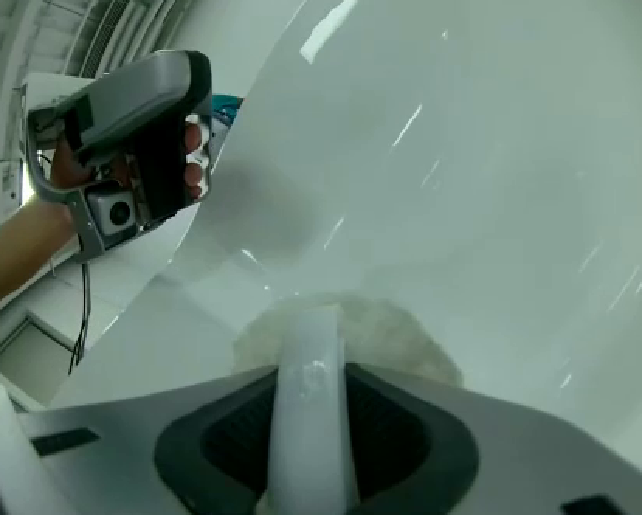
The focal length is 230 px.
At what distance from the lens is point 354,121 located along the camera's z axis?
141mm

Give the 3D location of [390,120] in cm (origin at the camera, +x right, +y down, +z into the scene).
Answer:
(4.5, -9.0, 13.6)

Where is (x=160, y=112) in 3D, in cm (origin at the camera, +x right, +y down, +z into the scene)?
(-8.4, -7.5, 9.6)

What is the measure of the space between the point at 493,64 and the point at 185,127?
0.702 feet

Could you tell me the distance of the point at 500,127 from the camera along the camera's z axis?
0.121 metres

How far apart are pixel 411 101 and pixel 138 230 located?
0.227 m

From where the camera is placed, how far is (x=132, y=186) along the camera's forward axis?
5.87 inches

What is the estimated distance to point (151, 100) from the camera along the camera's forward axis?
83 millimetres

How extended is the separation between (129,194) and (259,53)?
8.952 feet

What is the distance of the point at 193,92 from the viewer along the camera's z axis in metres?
0.094

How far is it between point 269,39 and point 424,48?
275.2cm

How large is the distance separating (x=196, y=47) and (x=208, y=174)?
298.0cm

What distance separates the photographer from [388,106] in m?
0.134

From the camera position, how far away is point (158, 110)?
9.3 cm

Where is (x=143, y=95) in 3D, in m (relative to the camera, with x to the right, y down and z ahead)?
(-0.084, -0.075, 0.081)

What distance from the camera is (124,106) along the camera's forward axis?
0.081 m

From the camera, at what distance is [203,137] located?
135mm
